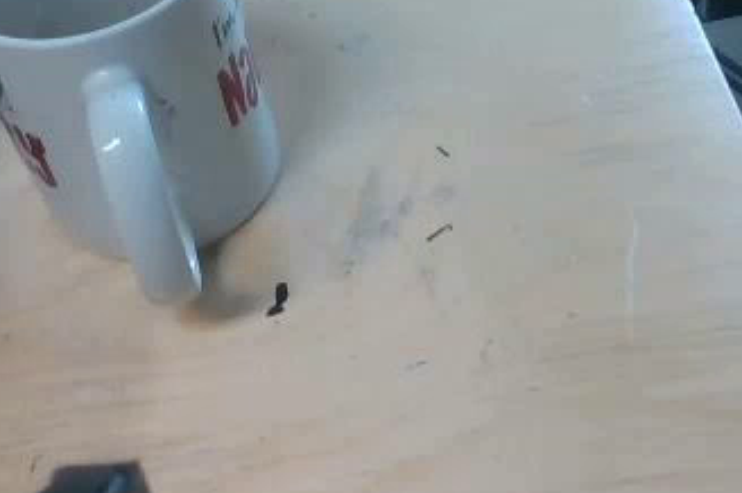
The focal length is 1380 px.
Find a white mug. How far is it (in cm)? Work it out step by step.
Pixel: (118, 66)
Edges: (13, 142), (246, 25)
Size in pixels = √((246 − 13)² + (142 − 25)²) = 261 px
True size ≈ 7.8 cm
Distance from the camera = focal length × true size / size in pixels = 1380 × 7.8 / 261 = 41.2 cm
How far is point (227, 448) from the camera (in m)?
0.401
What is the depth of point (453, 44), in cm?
50.6
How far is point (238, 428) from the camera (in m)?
0.405
